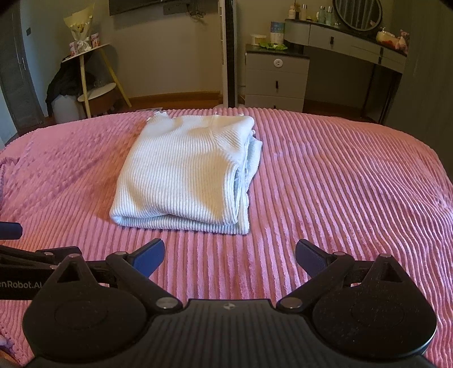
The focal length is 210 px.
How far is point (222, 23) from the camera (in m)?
1.072
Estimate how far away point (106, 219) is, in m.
0.274
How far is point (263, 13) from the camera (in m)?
1.121
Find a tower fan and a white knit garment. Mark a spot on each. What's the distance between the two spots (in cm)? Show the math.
Tower fan: pixel (227, 69), depth: about 131.7 cm
White knit garment: pixel (187, 171), depth: about 27.1 cm
Gap across the image: about 84.7 cm
Depth gap = 131.7 - 27.1 = 104.6 cm
Distance = sqrt(gap across the image^2 + depth gap^2) = sqrt(84.7^2 + 104.6^2) = 134.6 cm
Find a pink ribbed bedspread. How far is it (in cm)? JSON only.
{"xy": [362, 189], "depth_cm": 30.6}
